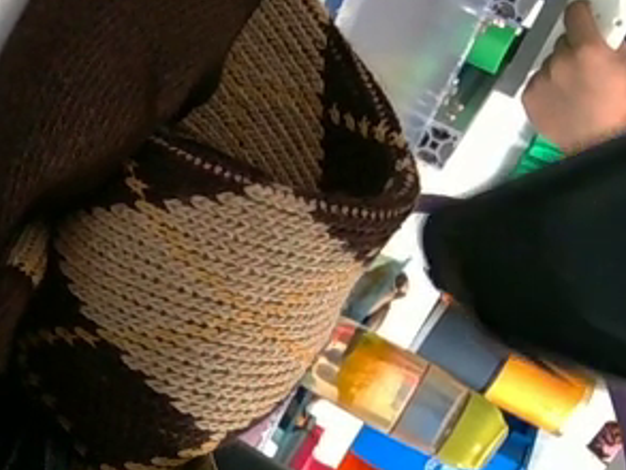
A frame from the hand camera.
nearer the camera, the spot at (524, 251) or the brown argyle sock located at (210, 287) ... spot at (524, 251)
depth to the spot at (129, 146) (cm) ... 10.8
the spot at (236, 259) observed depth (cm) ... 10.7
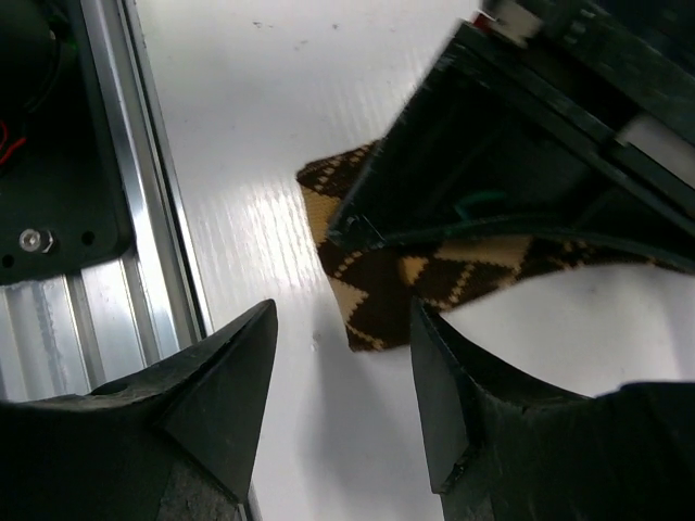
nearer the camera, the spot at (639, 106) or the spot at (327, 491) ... spot at (639, 106)
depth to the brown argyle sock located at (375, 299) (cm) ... 17.7
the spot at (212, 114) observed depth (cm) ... 19.6
